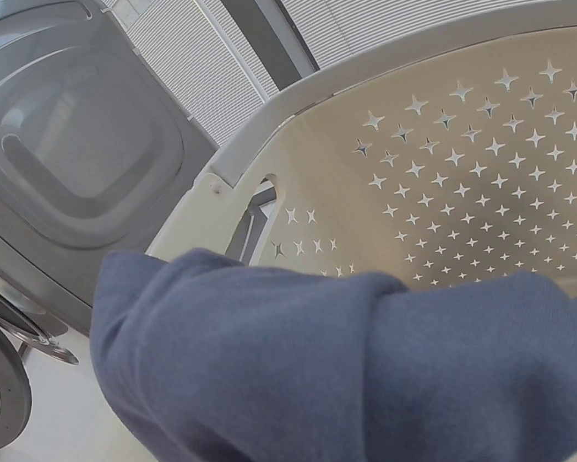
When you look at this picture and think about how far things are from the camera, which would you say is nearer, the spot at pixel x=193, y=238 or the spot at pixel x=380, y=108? the spot at pixel x=193, y=238
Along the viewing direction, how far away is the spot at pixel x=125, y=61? 414 millimeters
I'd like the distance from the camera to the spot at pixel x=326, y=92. 244 millimeters
